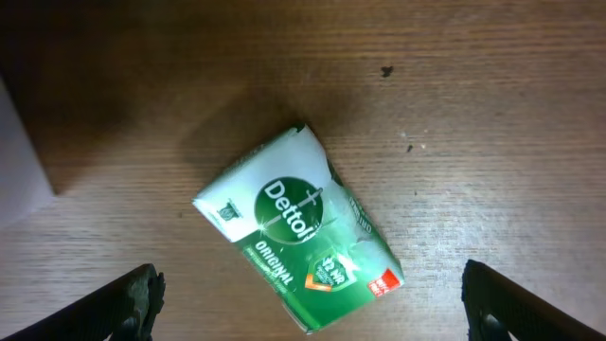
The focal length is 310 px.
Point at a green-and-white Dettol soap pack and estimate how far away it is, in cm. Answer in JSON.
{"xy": [278, 204], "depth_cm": 12.1}
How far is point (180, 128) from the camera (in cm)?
14.1
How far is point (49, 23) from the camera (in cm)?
12.8
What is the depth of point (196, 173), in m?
0.148
